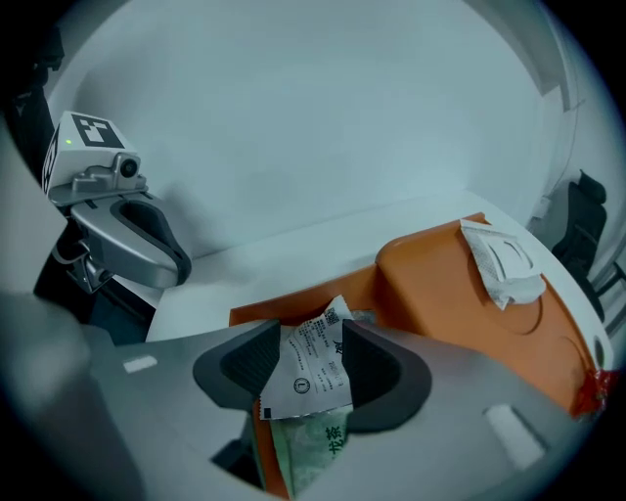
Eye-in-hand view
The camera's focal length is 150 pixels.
### What's farther from the viewpoint: the surface at (x=416, y=250) or the surface at (x=322, y=250)?
A) the surface at (x=322, y=250)
B) the surface at (x=416, y=250)
A) the surface at (x=322, y=250)

### Taking depth into account, what's the distance between the surface at (x=416, y=250) and the surface at (x=254, y=250)?
A) 356 mm
B) 240 mm
B) 240 mm

### Give the depth of the surface at (x=370, y=299) relative to the camera.
A) 130 mm
B) 259 mm
A) 130 mm

### How much distance separates the camera from the surface at (x=301, y=118)?
A) 609 mm
B) 172 mm
C) 324 mm
B) 172 mm

### How far off is the surface at (x=409, y=177) from whoever took this picture?
A) 258 mm
B) 541 mm
C) 58 mm
D) 123 mm
A) 258 mm

### Which is closer to where the photo was taken from, the surface at (x=269, y=174) or the surface at (x=254, y=250)?
A) the surface at (x=269, y=174)
B) the surface at (x=254, y=250)
A) the surface at (x=269, y=174)

